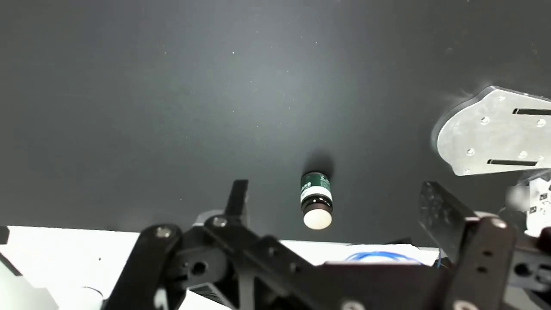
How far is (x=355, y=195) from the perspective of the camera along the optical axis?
733 millimetres

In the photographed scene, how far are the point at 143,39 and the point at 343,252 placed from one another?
2.271 ft

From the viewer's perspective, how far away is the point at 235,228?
11.1cm

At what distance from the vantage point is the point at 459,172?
0.658 meters

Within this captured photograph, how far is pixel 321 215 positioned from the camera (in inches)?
23.92

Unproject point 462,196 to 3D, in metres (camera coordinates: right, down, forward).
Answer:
(0.423, 0.091, 0.722)

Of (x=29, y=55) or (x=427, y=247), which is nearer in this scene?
(x=29, y=55)

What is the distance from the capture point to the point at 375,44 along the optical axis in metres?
0.538

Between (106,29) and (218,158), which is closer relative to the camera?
(106,29)

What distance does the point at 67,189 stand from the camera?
2.484ft

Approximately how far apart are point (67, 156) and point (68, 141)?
0.133 ft

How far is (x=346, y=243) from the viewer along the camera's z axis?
83.4 centimetres

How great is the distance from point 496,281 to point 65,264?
3.676ft

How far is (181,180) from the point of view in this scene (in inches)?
28.66

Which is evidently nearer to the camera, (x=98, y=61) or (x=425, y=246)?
(x=98, y=61)

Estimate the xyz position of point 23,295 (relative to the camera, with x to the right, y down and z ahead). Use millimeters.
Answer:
(-857, 468, 1067)

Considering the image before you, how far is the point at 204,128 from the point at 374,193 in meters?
0.408

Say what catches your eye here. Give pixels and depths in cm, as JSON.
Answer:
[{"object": "bottle", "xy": [316, 192], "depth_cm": 63.1}, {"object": "metal plate", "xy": [494, 134], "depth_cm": 60.5}]
